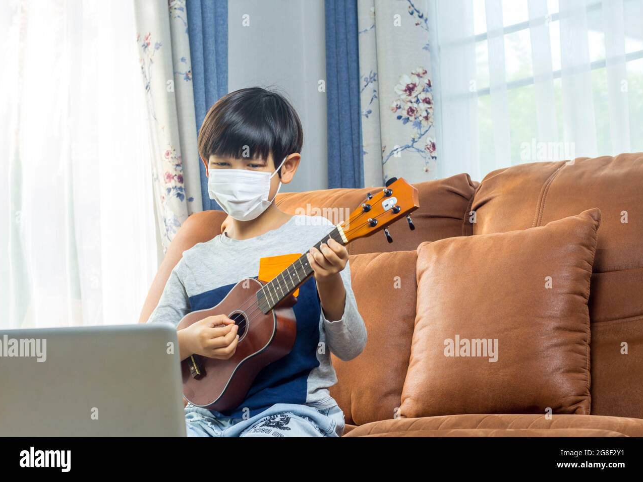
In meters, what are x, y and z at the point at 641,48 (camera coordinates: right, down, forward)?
(0.89, -0.53, 1.77)

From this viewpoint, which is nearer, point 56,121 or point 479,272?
point 479,272

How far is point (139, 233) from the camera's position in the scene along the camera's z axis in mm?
2100

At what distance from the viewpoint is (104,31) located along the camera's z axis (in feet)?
6.63

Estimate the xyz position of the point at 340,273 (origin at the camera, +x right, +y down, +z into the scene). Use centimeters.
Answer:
(3, 5, 106)

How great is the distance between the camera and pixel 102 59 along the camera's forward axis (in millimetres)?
2005

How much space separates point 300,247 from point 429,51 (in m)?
1.33

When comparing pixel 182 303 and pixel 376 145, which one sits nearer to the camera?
pixel 182 303

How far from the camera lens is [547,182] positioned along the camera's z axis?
135 cm

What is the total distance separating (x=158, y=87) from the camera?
6.83 feet

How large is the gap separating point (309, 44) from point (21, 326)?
1455 millimetres

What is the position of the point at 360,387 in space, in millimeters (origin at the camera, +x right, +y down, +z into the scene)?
(83, 309, 1344)

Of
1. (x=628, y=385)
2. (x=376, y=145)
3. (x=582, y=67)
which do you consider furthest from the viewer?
(x=376, y=145)

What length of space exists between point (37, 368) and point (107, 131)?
1.53m

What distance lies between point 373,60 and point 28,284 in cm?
136

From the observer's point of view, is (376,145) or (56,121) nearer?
(56,121)

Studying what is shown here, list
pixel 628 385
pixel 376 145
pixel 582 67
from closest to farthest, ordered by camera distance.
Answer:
pixel 628 385 < pixel 582 67 < pixel 376 145

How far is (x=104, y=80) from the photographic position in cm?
201

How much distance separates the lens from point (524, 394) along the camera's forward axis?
43.7 inches

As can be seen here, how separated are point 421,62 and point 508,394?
1378mm

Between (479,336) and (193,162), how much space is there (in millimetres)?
1277

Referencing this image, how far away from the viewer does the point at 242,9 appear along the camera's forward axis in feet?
7.83
